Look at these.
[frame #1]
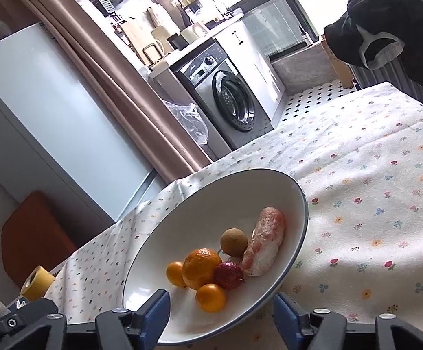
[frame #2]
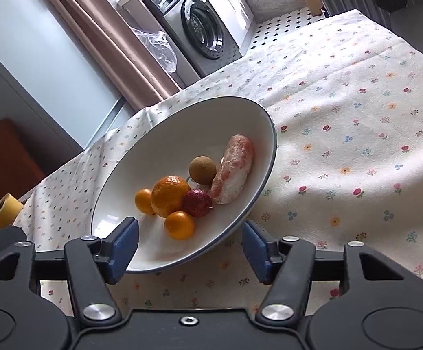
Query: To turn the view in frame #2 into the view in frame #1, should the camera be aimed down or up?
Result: Up.
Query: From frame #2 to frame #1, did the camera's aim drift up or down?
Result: Up.
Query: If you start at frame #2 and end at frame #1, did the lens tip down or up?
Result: Up.
